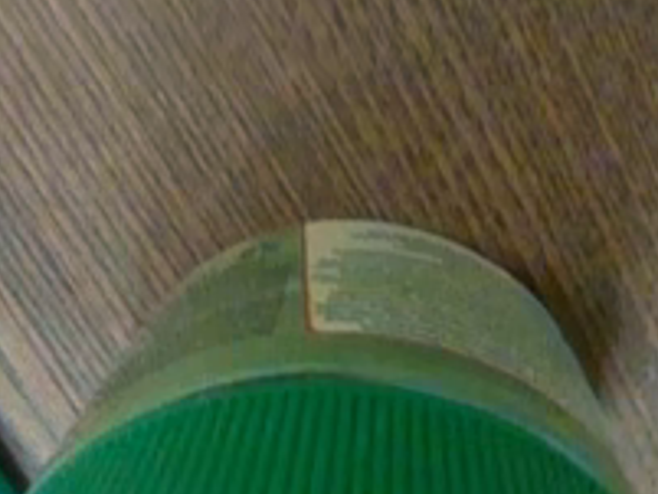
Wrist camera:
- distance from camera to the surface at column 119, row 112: 145 millimetres
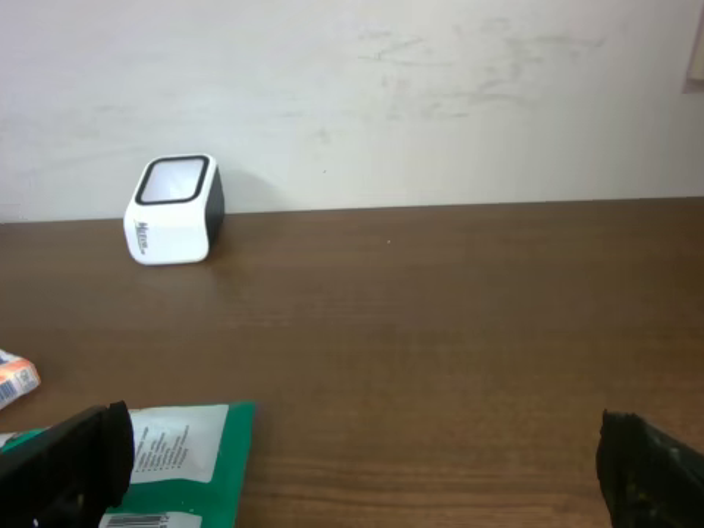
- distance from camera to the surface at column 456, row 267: 481 millimetres
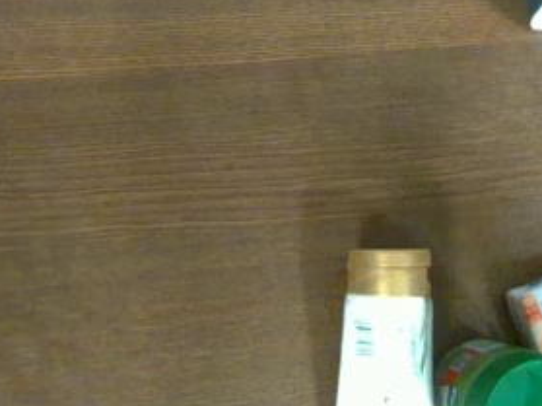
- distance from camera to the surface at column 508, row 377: 314 millimetres
